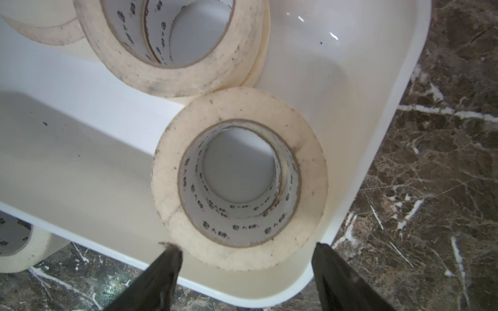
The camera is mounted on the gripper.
sideways move needed to align with the roll near 246,235?
0.002 m left

Determine the axial distance between the fingertips and the roll near 246,235.
A. 0.099 m
B. 0.027 m
C. 0.052 m
B.

